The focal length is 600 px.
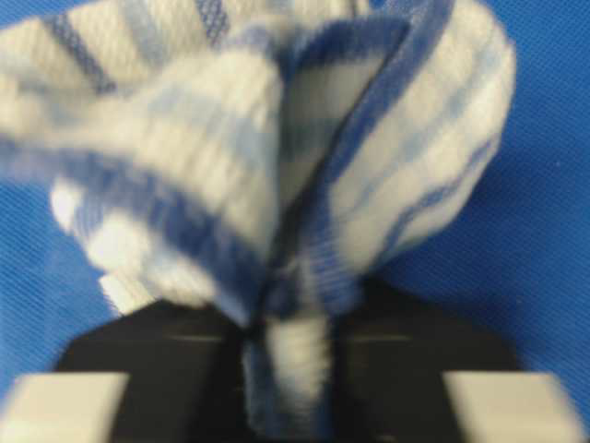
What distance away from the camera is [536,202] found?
0.509 feet

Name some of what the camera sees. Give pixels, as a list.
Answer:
- towel (277, 138)

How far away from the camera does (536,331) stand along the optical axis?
157 millimetres

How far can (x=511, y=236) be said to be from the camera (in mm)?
155

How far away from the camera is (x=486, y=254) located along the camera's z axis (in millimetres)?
155

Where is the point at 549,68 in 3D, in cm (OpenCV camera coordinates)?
(6.7, -4.2, 15.6)

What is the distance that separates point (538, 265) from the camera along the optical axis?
0.506 feet

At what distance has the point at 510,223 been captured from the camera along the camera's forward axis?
155 mm

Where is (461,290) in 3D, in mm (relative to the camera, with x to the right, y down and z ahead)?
(44, 15, 156)

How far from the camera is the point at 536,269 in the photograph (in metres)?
0.154

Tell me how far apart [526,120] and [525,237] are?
0.100 ft

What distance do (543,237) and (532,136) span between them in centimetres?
2.6

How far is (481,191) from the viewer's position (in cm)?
15.5
